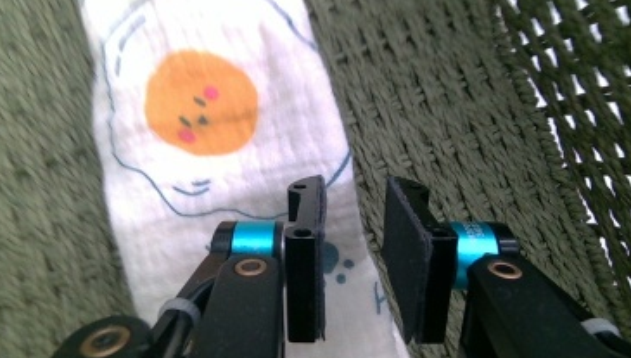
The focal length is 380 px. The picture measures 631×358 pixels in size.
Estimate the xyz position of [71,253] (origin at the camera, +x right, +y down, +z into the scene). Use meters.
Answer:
(-0.086, 0.026, 0.132)

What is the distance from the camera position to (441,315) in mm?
79

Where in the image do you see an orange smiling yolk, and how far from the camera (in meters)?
(201, 104), 0.138 meters

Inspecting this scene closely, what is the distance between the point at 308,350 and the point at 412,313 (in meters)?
0.062

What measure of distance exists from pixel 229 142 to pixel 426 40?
8.8 cm

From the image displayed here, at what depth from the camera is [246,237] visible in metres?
0.083

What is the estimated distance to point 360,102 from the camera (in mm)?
145

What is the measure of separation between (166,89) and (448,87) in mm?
108

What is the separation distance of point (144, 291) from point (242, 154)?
2.33 inches

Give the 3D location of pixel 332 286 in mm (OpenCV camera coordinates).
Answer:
(6, 39, 136)

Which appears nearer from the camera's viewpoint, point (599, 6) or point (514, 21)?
point (599, 6)

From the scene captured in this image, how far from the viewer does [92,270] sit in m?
0.131

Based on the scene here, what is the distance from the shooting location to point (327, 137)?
140 millimetres

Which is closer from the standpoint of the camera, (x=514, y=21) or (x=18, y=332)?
(x=18, y=332)

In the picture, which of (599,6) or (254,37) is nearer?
(599,6)

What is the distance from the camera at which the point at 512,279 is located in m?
0.067

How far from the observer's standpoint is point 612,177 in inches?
5.09

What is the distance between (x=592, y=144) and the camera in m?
0.133
